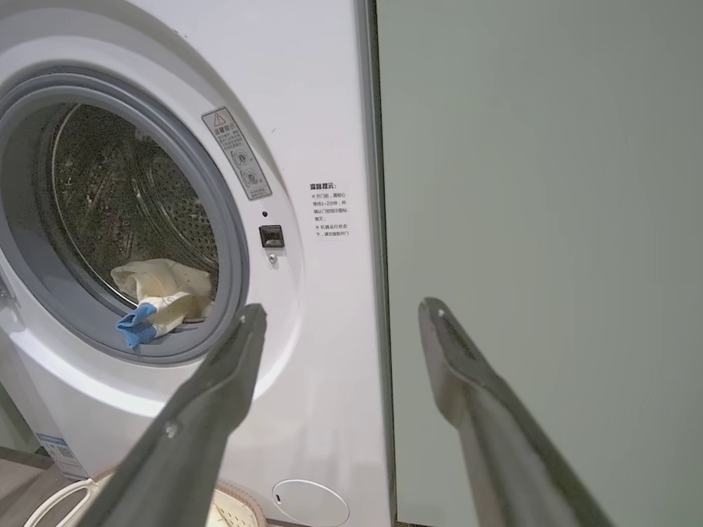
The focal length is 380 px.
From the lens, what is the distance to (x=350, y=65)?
0.27 m

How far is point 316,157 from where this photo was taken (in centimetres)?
30.0

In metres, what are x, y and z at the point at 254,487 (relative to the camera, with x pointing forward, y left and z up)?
(0.520, 0.136, -0.316)

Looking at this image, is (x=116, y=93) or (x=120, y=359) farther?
(x=120, y=359)

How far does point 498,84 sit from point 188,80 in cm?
24.4

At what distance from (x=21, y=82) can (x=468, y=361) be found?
1.560ft

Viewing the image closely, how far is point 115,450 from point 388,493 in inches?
16.48

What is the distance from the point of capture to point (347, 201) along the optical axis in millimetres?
311

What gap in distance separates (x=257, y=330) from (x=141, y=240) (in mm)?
657

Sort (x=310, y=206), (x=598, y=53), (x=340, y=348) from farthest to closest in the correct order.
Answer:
1. (x=340, y=348)
2. (x=310, y=206)
3. (x=598, y=53)

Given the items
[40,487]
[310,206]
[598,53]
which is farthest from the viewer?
[40,487]

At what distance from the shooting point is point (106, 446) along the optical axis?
561 mm

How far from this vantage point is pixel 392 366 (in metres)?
0.38

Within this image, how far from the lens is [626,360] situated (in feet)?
1.08

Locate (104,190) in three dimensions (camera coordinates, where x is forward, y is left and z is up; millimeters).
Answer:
(589, 397, 117)

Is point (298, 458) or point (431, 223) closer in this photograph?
point (431, 223)

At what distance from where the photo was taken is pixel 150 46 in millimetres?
301

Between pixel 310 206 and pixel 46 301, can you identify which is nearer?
pixel 310 206

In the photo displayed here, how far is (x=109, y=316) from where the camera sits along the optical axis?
1.671 ft

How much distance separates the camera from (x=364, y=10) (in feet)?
0.83

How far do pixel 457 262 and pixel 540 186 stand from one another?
8.5cm

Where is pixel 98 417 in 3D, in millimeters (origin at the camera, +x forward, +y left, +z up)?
(525, 366, -223)

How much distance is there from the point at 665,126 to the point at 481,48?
136 millimetres
